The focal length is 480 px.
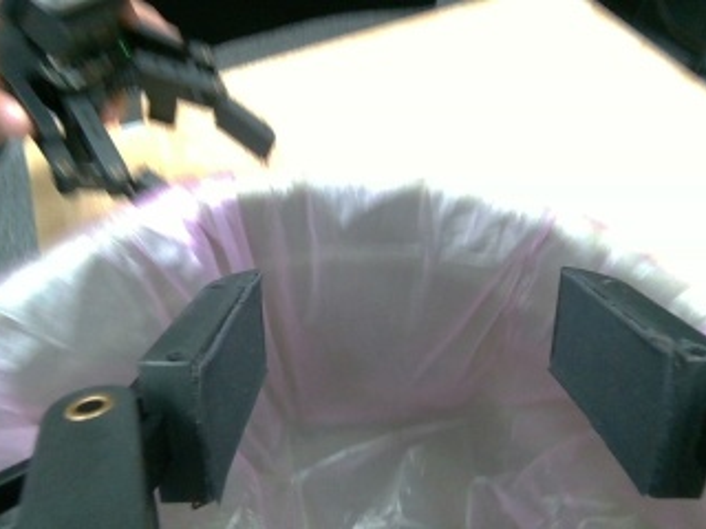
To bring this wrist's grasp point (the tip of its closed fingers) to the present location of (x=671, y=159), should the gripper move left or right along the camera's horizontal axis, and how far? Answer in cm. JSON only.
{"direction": "right", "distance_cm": 26.0}

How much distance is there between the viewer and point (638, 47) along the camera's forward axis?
48.6 cm

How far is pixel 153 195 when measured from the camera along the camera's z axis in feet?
0.777

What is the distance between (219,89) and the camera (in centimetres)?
27.5

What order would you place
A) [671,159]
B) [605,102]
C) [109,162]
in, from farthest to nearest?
1. [605,102]
2. [671,159]
3. [109,162]

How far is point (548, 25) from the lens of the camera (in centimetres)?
51.0

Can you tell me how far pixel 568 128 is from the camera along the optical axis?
1.389 ft

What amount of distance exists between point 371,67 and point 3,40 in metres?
0.325

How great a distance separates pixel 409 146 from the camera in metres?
0.417

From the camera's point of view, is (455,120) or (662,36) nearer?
(455,120)

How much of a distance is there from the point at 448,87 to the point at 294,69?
15.4 centimetres

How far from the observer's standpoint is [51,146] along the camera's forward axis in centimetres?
22.7

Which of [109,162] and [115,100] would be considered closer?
[109,162]

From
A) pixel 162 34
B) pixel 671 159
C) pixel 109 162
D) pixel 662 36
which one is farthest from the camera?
pixel 662 36

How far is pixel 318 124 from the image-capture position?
435mm

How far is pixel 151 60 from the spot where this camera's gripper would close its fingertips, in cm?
23.0

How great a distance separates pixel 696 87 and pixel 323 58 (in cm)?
36.5

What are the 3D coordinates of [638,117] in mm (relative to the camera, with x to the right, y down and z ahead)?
(261, -134, 428)

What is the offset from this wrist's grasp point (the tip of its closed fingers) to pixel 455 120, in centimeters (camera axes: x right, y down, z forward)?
(8.2, -13.8, 32.1)

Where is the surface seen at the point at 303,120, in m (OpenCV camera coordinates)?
(-0.045, -0.132, 0.440)

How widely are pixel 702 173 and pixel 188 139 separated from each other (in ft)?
1.444

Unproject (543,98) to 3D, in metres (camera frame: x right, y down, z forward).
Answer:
(0.180, -0.157, 0.446)

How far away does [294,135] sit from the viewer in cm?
42.8

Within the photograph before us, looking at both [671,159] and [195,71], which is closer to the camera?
[195,71]

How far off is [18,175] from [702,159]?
148.2 cm

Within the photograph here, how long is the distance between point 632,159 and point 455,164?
0.151 metres
